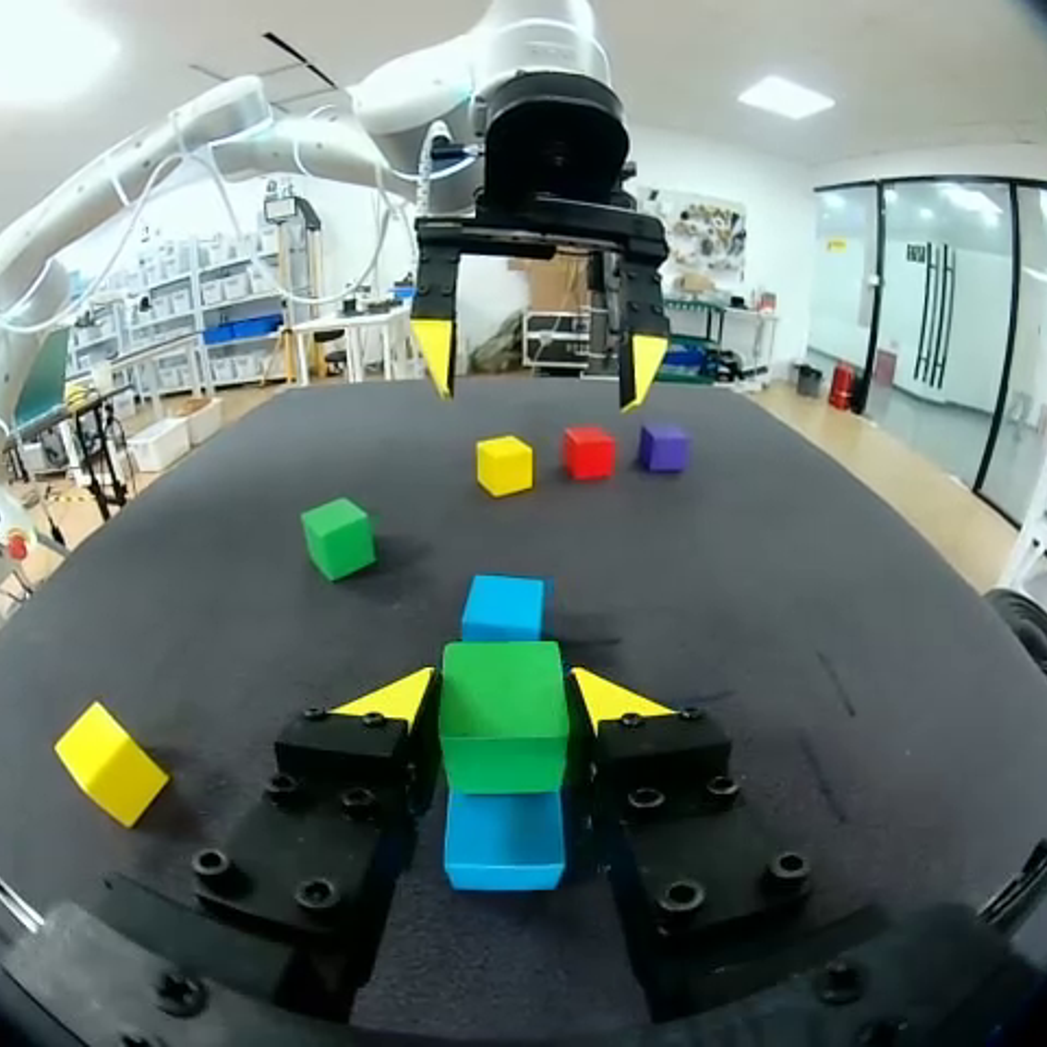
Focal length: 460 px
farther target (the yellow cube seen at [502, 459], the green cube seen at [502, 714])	The yellow cube
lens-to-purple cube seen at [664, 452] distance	35.4 centimetres
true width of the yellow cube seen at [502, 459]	3.8 centimetres
